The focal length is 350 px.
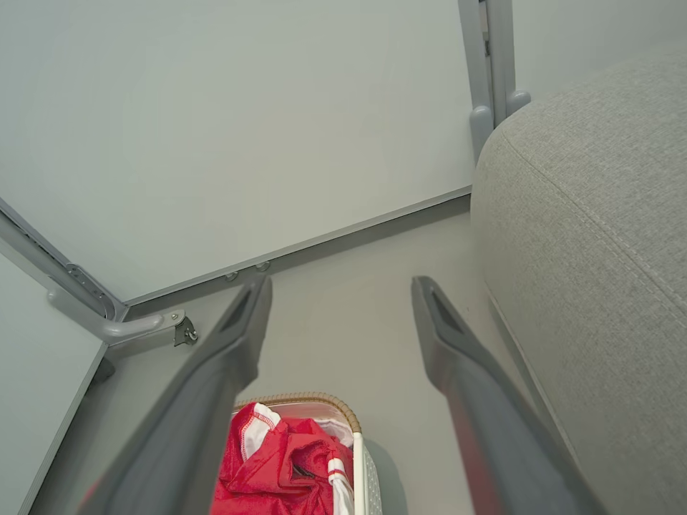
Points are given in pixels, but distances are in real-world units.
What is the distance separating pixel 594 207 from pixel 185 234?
2.445 ft

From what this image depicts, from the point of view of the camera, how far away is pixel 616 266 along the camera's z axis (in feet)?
0.78

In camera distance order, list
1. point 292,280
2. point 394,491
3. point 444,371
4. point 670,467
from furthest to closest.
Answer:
point 292,280
point 394,491
point 670,467
point 444,371

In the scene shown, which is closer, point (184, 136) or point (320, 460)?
point (320, 460)

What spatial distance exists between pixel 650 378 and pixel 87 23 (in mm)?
776

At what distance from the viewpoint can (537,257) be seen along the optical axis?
30.9cm

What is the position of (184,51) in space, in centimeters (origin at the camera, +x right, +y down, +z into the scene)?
(-25.5, -33.3, 54.7)

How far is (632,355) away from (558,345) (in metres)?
0.08

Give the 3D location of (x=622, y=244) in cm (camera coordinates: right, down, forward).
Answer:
(18.6, -0.9, 23.7)

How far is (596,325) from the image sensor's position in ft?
0.80

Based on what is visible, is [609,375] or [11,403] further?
[11,403]

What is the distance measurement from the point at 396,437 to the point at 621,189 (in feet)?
1.39

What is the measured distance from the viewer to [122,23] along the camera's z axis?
0.51 m

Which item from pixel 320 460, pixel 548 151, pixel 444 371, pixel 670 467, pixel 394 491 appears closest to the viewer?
pixel 444 371

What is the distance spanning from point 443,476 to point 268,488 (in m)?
0.23

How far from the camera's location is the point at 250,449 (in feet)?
1.37

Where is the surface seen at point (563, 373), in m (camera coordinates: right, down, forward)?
(0.182, 0.096, 0.295)

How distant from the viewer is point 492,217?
1.267 ft

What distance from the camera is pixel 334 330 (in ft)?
2.29

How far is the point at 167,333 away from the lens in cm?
86.8

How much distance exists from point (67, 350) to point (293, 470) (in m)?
0.62

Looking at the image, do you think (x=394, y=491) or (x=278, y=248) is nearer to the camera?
(x=394, y=491)

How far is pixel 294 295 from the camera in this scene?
0.81 metres
